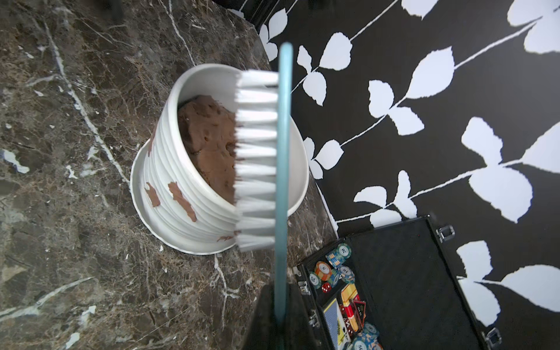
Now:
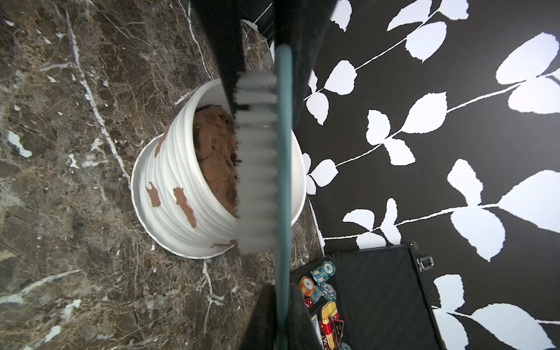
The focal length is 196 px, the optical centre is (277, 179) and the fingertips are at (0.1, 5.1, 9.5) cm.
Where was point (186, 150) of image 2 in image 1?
[172, 141]
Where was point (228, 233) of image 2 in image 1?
[231, 223]
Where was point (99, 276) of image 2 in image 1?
[111, 281]
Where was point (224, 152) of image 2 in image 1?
[218, 142]
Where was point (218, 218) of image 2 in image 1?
[218, 209]
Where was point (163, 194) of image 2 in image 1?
[161, 193]
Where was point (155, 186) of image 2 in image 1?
[152, 186]
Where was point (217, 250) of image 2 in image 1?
[225, 243]
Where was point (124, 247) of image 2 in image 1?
[132, 251]
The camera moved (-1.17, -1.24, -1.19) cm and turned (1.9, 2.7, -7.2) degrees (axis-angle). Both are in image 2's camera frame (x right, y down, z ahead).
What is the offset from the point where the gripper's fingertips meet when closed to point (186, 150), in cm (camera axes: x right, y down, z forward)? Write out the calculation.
Match in image 1: (172, 141)
Lens distortion: small
Without the rotation = (172, 141) rotated by (-1.9, -2.7, 7.2) degrees = (166, 133)
Disparity in x = 166 - 186 = -20 px
Pixels from centre = 166 - 277 = -111 px
Depth = (focal length × move right - pixels from centre × move ahead) / disparity = (196 × (-1.17) - (-111) × (-1.19)) / (-20) = (-229.32 - 132.09) / (-20) = -361.41 / (-20) = 18.1 cm
Right of the camera ≈ -8.4 cm
Down from the camera ≈ -2.5 cm
Offset = (right, down, depth) - fingertips = (-8.4, -2.5, 18.1) - (0.1, 5.1, 9.5) = (-8.5, -7.6, 8.6) cm
Is that point where the fingertips would close? no
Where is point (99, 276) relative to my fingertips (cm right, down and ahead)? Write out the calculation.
Match in image 1: (111, 281)
Lens distortion: small
Without the rotation = (111, 281) rotated by (-1.9, -2.7, 7.2) degrees = (79, 270)
Disparity in x = 79 - 99 = -20 px
Pixels from centre = 79 - 277 = -198 px
Depth = (focal length × move right - pixels from centre × move ahead) / disparity = (196 × (-1.17) - (-198) × (-1.19)) / (-20) = (-229.32 - 235.62) / (-20) = -464.94 / (-20) = 23.2 cm
Right of the camera ≈ -21.1 cm
Down from the camera ≈ 10.6 cm
Offset = (right, down, depth) - fingertips = (-21.1, 10.6, 23.2) - (0.1, 5.1, 9.5) = (-21.2, 5.5, 13.7) cm
Is that point where the fingertips would close? no
